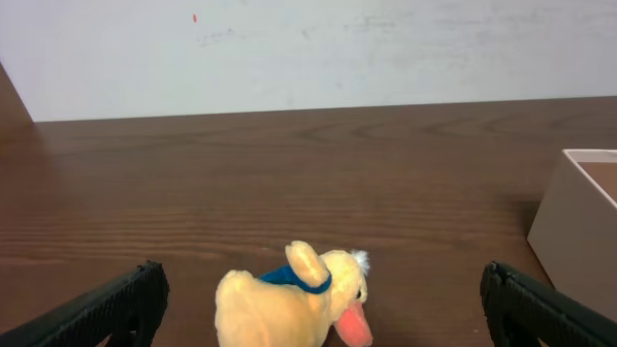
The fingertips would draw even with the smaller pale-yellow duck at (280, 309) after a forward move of 7.6 centimeters.
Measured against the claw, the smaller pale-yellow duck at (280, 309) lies left.
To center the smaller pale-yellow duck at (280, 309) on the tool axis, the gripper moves 2.4 centimeters left and 10.2 centimeters down.
